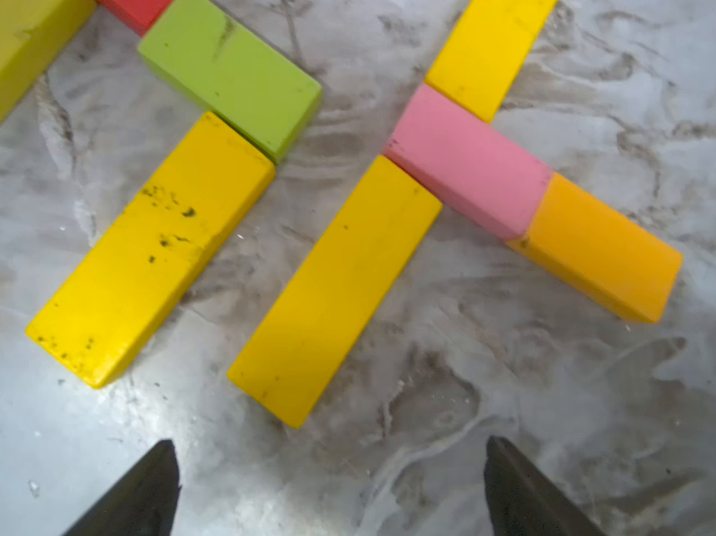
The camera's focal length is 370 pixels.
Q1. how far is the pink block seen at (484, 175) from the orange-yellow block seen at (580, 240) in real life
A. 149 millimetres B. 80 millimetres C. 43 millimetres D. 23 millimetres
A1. C

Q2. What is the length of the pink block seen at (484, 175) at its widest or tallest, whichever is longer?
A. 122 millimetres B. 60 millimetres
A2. B

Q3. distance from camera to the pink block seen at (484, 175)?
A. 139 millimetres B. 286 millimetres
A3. A

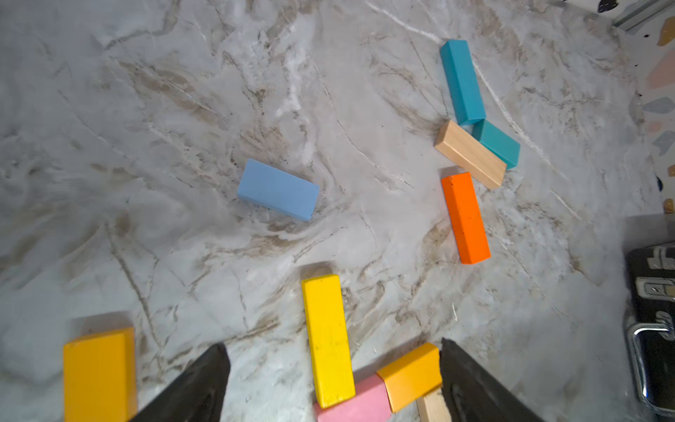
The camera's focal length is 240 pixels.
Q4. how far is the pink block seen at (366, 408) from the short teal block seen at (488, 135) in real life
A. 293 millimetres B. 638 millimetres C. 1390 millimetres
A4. A

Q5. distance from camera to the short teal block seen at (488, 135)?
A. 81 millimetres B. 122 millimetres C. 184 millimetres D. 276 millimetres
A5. D

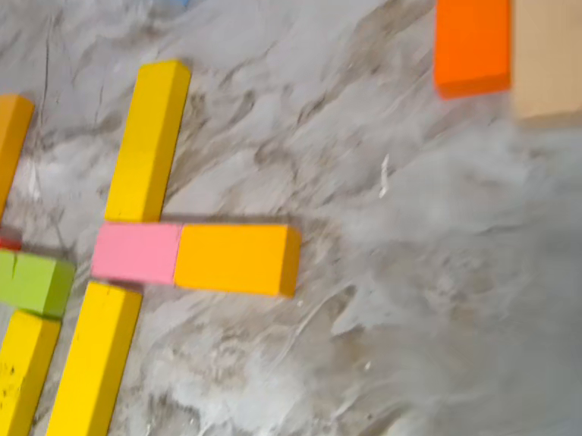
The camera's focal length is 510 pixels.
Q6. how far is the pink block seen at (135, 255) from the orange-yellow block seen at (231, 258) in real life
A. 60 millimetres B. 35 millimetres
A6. A

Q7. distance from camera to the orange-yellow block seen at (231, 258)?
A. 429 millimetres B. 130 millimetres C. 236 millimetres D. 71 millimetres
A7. C

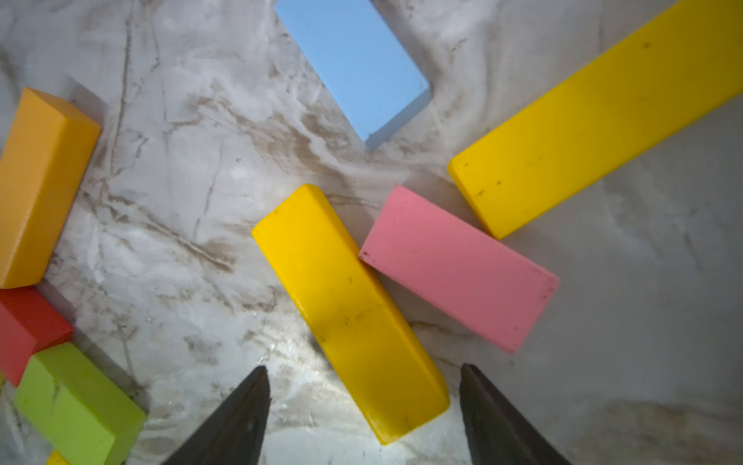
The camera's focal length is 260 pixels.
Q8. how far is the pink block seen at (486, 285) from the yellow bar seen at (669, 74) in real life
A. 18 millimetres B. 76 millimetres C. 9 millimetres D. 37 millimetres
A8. B

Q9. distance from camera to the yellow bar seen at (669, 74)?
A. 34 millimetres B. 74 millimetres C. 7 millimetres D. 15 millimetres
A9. B

